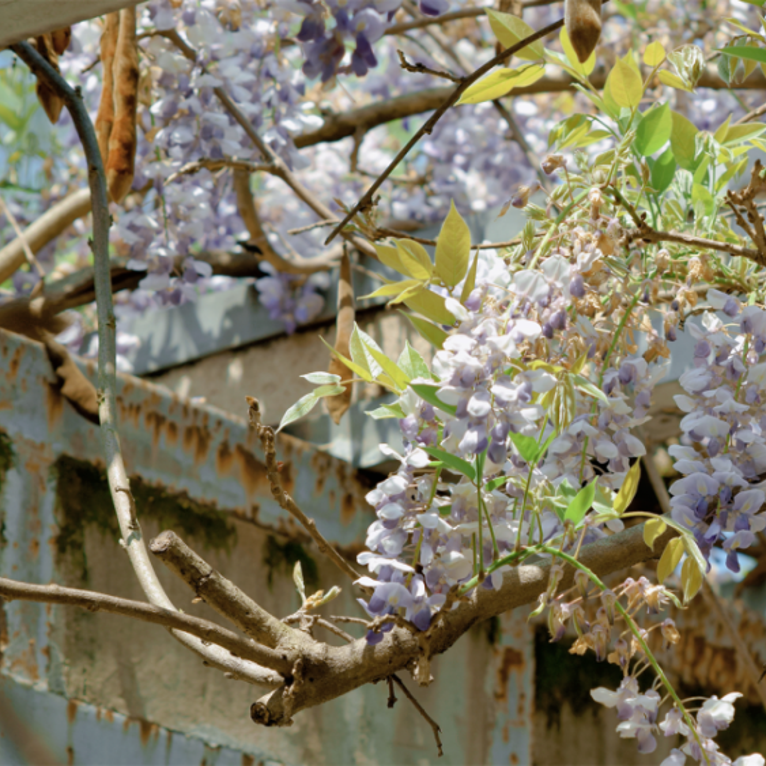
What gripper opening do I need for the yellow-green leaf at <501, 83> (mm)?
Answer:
17 mm.
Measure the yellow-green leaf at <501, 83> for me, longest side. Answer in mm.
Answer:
54 mm.
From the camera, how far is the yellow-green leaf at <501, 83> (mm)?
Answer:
1171 mm.
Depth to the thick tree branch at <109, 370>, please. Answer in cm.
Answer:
125.4 cm.
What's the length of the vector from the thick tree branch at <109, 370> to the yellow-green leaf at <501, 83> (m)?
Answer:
0.326 m.
